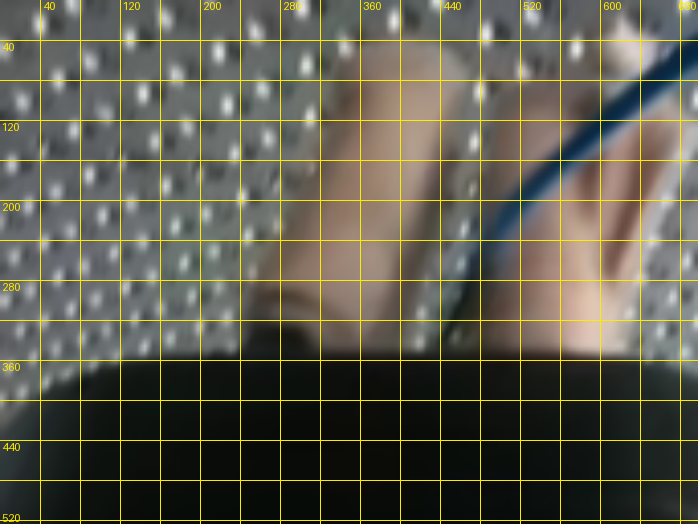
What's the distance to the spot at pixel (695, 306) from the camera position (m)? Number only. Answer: 0.375
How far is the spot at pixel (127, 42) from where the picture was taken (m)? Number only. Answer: 0.323
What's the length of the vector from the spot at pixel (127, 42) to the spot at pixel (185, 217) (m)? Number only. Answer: 0.072
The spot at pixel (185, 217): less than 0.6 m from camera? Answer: yes
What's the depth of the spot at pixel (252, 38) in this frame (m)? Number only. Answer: 0.312
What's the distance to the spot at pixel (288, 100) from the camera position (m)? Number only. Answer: 0.329
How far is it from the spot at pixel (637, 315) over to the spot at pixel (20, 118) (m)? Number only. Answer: 0.175
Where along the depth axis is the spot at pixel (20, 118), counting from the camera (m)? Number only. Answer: 0.357
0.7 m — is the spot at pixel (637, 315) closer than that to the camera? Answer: yes
